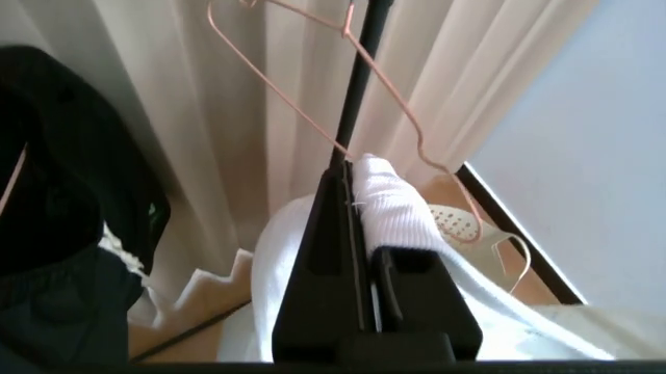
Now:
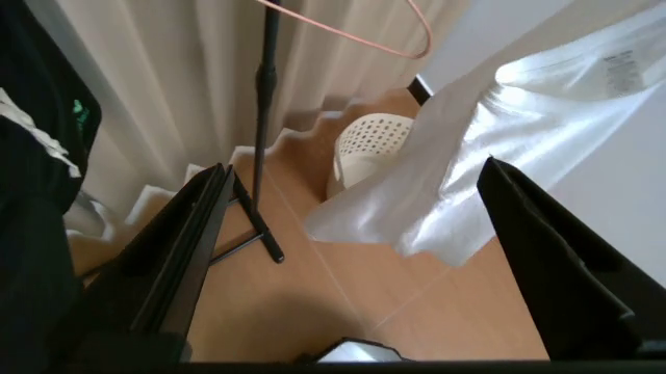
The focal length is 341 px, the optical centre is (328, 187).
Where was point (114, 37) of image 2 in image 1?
[193, 149]
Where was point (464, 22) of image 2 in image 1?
[512, 114]
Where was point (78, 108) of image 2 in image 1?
[152, 210]
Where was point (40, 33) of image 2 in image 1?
[135, 154]
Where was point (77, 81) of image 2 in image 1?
[155, 187]
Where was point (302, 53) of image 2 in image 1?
[355, 150]
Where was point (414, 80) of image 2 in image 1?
[462, 167]
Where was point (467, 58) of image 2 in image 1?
[517, 148]
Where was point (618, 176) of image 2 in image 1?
out of view
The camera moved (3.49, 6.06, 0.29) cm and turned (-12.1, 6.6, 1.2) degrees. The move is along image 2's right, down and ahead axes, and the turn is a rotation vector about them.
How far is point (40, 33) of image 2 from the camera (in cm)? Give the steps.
Same point in image 1: (135, 154)
Lens distortion: small
Corrected for the turn = (135, 154) rotated by (12.1, -6.6, -1.2) degrees = (67, 78)
Parallax in y = 78 - 33 = 45 px
Pixels from centre = 78 - 187 = -109 px
Depth = (focal length × move down - pixels from centre × move ahead) / parallax = (341 × 6.06 - (-109) × 0.29) / 45 = (2066.46 - (-31.61)) / 45 = 2098.07 / 45 = 46.6 cm
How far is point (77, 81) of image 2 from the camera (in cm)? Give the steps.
Same point in image 1: (155, 187)
Lens distortion: small
Corrected for the turn = (155, 187) rotated by (12.1, -6.6, -1.2) degrees = (97, 116)
Parallax in y = 116 - 81 = 35 px
Pixels from centre = 116 - 187 = -71 px
Depth = (focal length × move down - pixels from centre × move ahead) / parallax = (341 × 6.06 - (-71) × 0.29) / 35 = (2066.46 - (-20.59)) / 35 = 2087.05 / 35 = 59.6 cm
